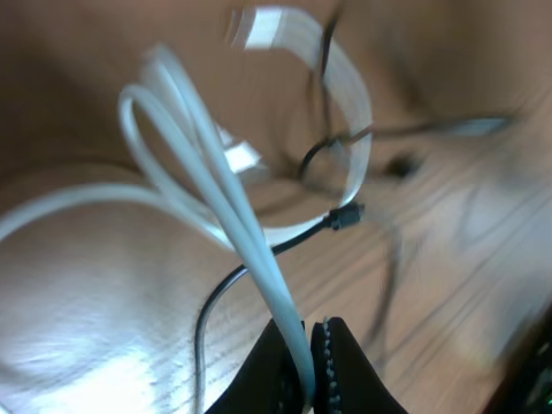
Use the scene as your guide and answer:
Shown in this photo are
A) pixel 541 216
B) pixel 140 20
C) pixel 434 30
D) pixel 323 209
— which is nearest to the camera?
pixel 140 20

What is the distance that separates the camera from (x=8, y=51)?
13.9 cm

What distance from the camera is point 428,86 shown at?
26.7cm

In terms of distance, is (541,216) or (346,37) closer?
(346,37)

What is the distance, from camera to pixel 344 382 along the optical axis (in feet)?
0.205

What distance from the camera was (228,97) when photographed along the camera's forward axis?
184mm

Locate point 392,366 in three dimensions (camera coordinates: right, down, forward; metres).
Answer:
(0.082, 0.111, 0.254)

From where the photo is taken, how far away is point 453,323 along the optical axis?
29.2cm

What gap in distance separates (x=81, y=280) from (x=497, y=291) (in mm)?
339

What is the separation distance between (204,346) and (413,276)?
15.8 centimetres

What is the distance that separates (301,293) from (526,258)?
0.286m

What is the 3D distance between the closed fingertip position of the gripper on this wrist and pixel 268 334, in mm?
16

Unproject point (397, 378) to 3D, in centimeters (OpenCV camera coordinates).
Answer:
(8.6, 12.2, 25.6)

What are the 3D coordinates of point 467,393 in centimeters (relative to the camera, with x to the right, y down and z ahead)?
(16.6, 16.2, 30.7)

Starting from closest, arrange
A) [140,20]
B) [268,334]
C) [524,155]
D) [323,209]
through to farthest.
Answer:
[268,334]
[140,20]
[323,209]
[524,155]

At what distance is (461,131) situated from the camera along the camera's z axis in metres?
0.292

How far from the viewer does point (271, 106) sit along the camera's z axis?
0.197 meters

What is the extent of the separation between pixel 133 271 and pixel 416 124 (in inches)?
8.18

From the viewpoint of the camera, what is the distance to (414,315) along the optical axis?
0.265 meters

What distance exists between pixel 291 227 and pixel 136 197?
0.265 feet

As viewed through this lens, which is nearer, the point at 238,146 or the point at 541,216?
the point at 238,146

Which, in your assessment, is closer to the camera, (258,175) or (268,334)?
(268,334)

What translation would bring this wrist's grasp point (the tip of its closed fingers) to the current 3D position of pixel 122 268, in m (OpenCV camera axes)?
(-0.071, -0.008, 0.066)

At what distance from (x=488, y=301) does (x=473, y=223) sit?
7.8cm

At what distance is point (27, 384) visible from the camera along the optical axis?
14.4 centimetres

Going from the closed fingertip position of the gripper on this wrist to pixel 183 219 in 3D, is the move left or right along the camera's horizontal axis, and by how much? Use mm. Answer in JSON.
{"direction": "left", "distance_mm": 49}

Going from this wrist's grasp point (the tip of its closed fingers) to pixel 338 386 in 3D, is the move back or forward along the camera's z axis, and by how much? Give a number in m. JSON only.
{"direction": "back", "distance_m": 0.032}
